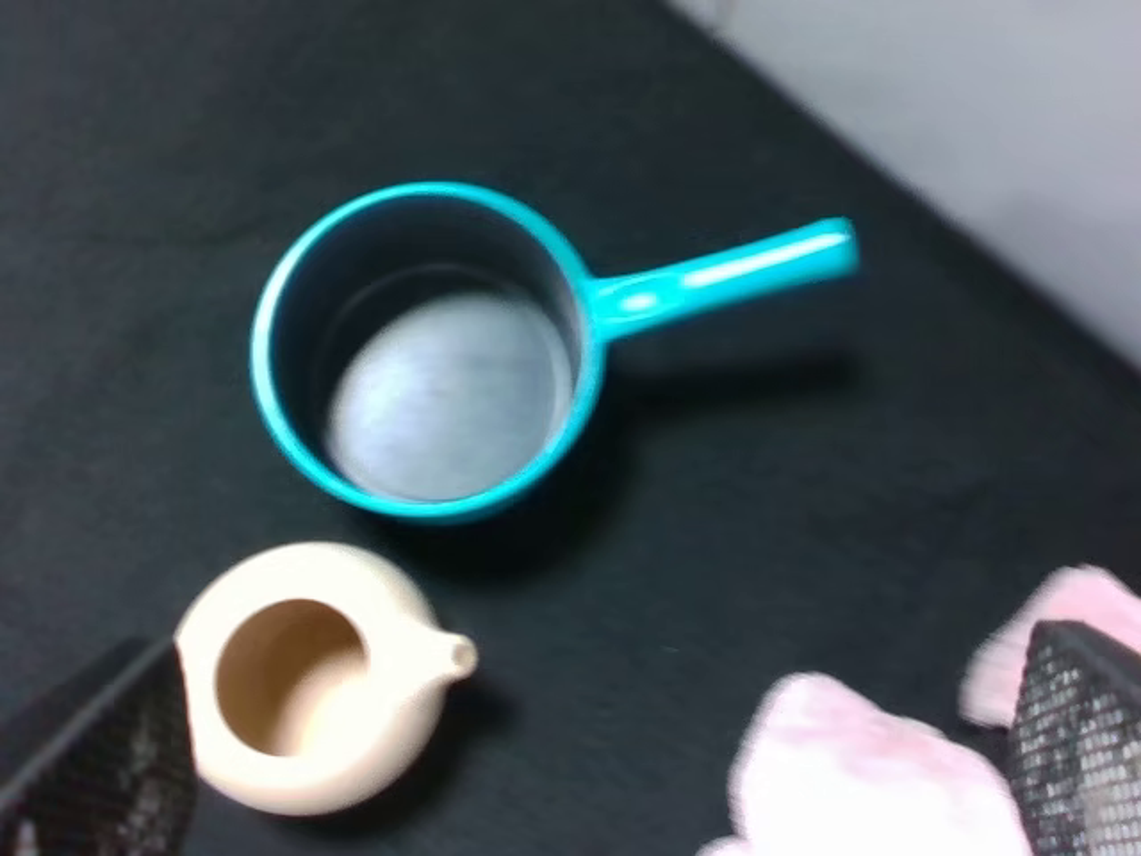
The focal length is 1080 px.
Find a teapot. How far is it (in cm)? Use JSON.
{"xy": [318, 658], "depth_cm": 39.0}
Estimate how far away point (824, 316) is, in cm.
43.0
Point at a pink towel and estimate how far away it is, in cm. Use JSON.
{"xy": [833, 774], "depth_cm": 33.6}
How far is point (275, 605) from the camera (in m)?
0.35
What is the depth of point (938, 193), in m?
0.45
